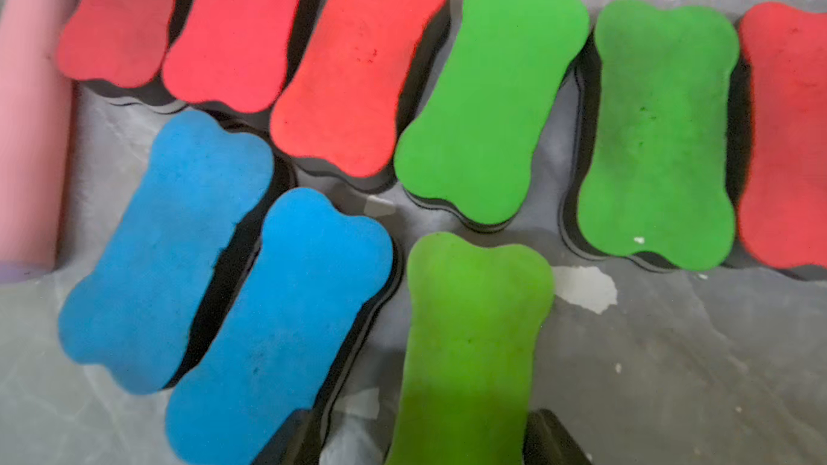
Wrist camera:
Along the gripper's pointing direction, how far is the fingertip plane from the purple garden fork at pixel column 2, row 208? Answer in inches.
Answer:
1.6 inches
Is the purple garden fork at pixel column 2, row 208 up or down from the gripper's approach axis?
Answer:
Up
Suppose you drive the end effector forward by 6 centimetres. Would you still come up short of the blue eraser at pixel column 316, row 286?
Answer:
Nope
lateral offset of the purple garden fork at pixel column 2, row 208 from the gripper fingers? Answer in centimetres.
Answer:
12.2 centimetres left
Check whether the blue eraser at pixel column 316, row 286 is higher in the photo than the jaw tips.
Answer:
Yep
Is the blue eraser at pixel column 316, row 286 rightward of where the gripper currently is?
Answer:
Nope
